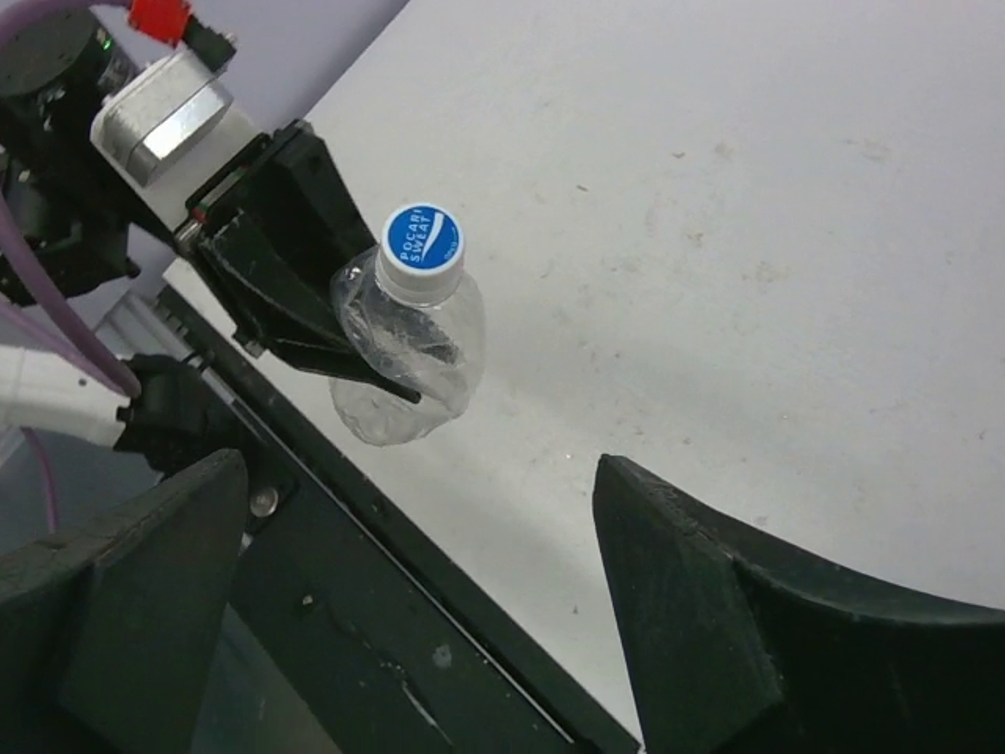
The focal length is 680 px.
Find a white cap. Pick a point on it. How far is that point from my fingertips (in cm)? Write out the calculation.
Where the fingertips would meet: at (417, 459), depth ≈ 14.9 cm
White cap: at (420, 259), depth ≈ 22.7 cm
Ahead = object depth − fingertip depth = 22.7 − 14.9 = 7.8 cm
Right of the fingertips ≈ -0.1 cm
Down from the fingertips ≈ -5.7 cm
Total distance = √(ahead² + right² + down²) = √(7.8² + (-0.1)² + (-5.7)²) = 9.7 cm
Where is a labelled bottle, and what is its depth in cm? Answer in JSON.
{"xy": [405, 297], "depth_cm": 24.1}
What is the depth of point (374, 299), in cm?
25.9
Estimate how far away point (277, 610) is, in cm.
60.5
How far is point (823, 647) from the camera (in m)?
0.06
